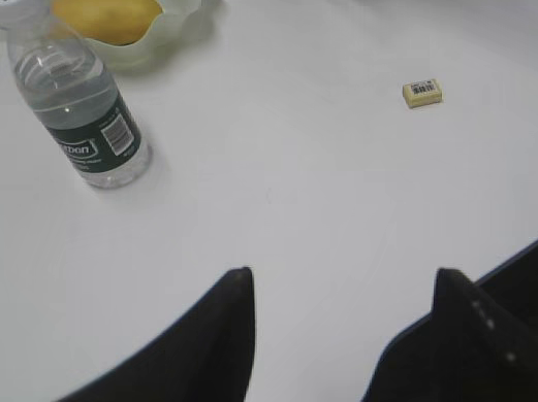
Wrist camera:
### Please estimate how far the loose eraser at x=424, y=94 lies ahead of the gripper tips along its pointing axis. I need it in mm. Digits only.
361

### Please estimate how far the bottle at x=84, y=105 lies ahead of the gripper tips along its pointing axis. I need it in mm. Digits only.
251

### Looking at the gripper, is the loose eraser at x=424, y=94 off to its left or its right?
right

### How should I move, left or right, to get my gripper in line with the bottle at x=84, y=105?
left

